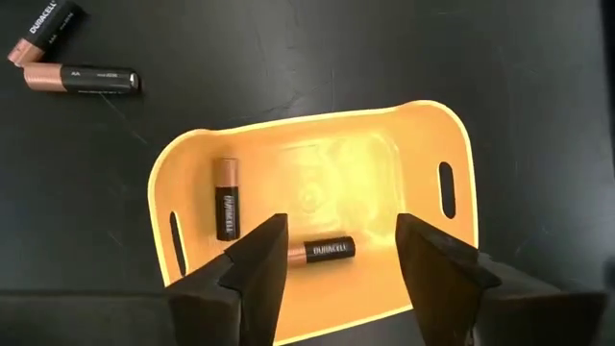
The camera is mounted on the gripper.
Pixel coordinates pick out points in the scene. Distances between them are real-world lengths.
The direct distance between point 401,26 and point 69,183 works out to 23.8 cm.
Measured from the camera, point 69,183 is 18.4 cm away.
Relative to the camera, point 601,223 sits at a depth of 27.6 cm.
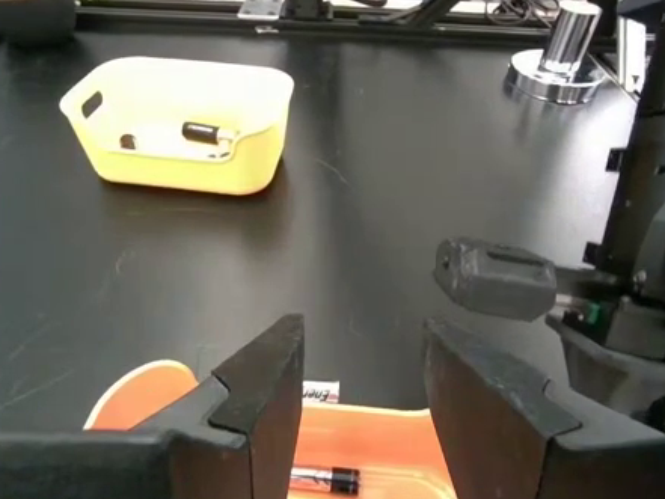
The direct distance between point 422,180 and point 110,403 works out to 31.9 cm.
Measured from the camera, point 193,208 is 38.2 cm away.
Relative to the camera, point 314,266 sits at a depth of 34.1 cm.
